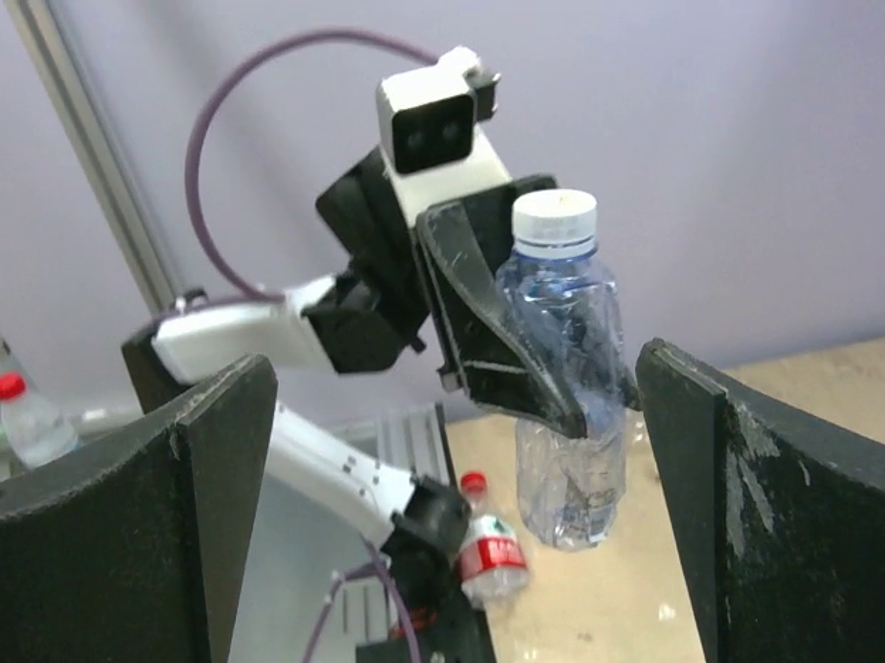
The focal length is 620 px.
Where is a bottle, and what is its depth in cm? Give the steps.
Pixel: (41, 436)
Endpoints: (5, 428), (52, 404)
Size in pixels = sqrt((52 - 5)**2 + (428 - 404)**2) = 53 px
True size ~ 6.4 cm
Depth = focal length * true size / size in pixels = 620 * 6.4 / 53 = 74.9 cm
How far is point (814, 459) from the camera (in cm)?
7.8
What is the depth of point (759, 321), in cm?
81.2
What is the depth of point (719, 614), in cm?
10.6
